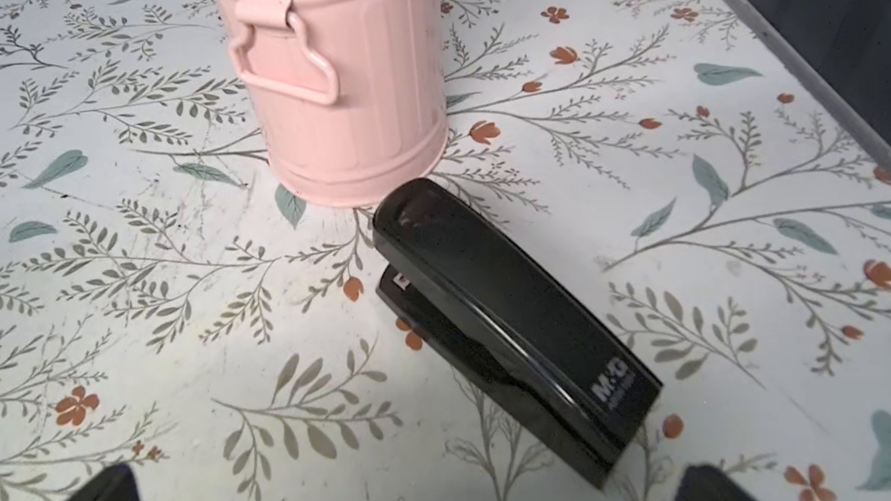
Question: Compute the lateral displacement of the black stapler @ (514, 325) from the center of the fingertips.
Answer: 2.7 cm right

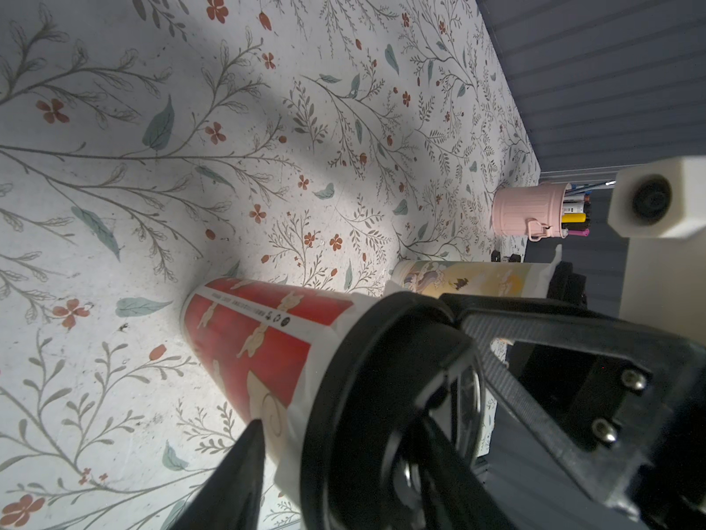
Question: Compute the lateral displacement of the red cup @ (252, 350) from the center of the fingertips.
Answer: 3.5 cm left

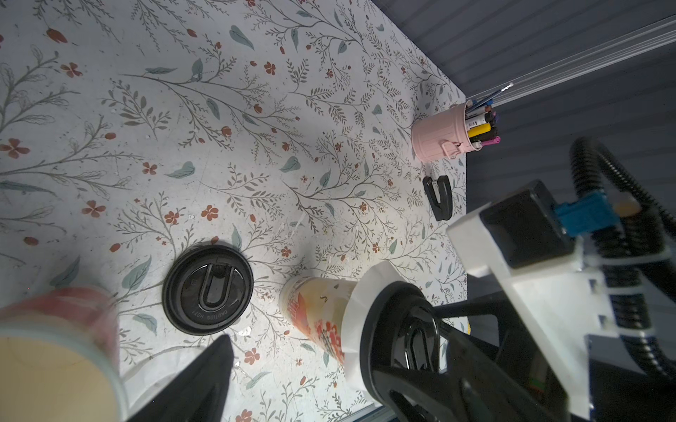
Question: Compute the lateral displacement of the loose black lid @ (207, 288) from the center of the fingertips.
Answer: 13.5 cm left

